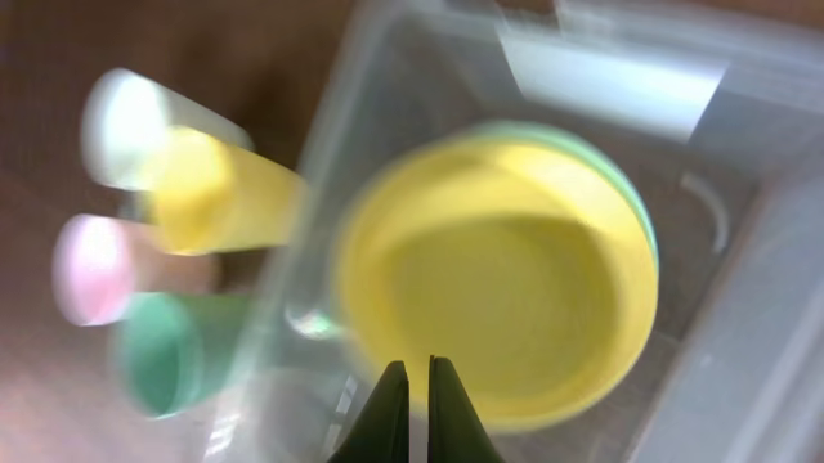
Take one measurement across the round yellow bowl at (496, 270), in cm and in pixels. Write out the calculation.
Real size ≈ 13.3 cm
Edge pixels: (343, 234), (650, 327)
Apparent size = √((650 - 343)² + (327 - 234)²) = 321 px
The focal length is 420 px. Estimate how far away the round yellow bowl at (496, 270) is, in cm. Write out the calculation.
Distance = focal length × real size / apparent size = 420 × 13.3 / 321 = 17.4 cm
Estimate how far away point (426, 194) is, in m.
0.189
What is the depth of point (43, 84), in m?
0.524
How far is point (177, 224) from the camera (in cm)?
26.7
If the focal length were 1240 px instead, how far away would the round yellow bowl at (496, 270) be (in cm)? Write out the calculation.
Distance = focal length × real size / apparent size = 1240 × 13.3 / 321 = 51.4 cm
